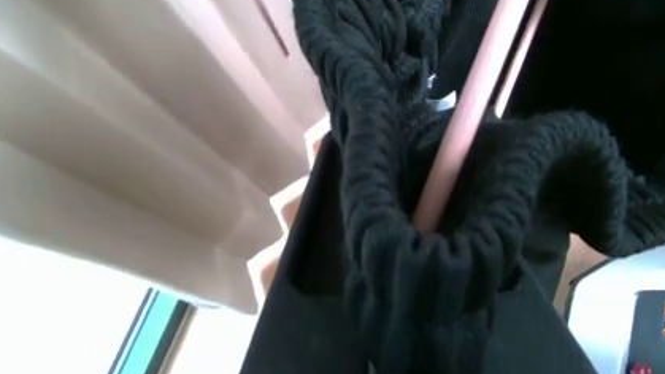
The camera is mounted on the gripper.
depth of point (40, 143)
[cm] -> 67.3
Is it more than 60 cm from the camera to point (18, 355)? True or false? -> True.
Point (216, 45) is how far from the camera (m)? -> 0.866
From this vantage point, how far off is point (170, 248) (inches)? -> 37.9
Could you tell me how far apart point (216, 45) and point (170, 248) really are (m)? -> 0.380
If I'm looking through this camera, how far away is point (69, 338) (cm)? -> 117.5
